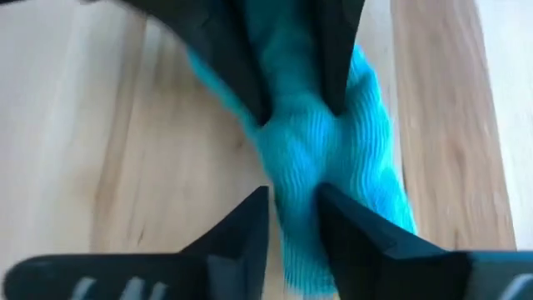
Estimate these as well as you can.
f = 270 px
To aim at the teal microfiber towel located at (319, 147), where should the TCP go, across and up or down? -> right 0.8 centimetres, up 2.2 centimetres
